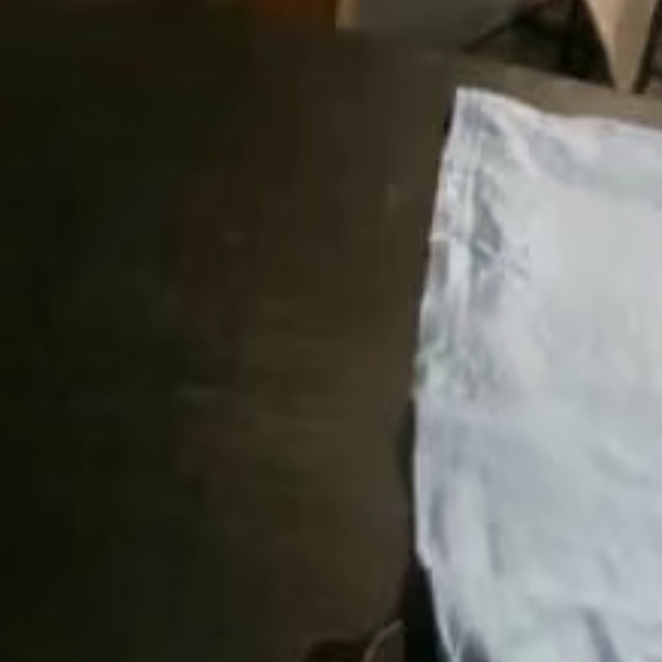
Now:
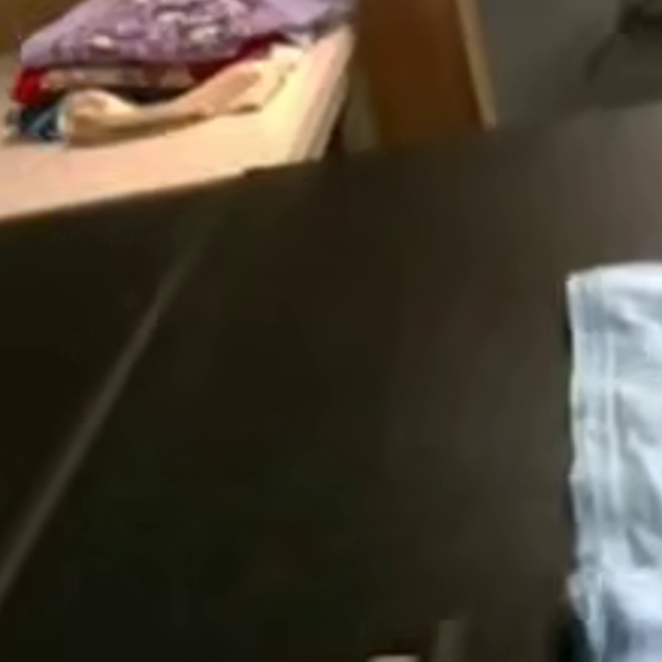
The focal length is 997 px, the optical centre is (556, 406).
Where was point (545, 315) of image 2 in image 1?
[309, 213]
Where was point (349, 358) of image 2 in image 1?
[69, 177]
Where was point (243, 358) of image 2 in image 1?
out of view
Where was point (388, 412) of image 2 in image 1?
[89, 246]
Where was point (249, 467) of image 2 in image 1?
out of view
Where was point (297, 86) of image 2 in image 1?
out of view
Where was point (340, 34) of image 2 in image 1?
out of view
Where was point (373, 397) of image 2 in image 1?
[79, 225]
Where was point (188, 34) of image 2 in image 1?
out of view
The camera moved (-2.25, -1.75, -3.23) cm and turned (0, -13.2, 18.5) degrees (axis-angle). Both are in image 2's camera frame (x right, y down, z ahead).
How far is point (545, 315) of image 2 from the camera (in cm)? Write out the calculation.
Same point in image 1: (309, 213)
Lens distortion: small
With the camera's turn undone = (309, 213) rotated by (0, 13.2, -18.5) degrees = (493, 269)
Parallax in x = 493 − 545 = -52 px
Pixels from centre = 493 − 556 = -63 px
Depth = (focal length × move right − pixels from centre × move ahead) / parallax = (997 × (-2.25) − (-63) × (-3.23)) / (-52) = (-2243.25 − 203.49) / (-52) = -2446.74 / (-52) = 47.1 cm
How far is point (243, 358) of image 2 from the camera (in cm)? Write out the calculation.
Same point in image 1: out of view, so can't triangulate
Depth ≈ 47.1 cm
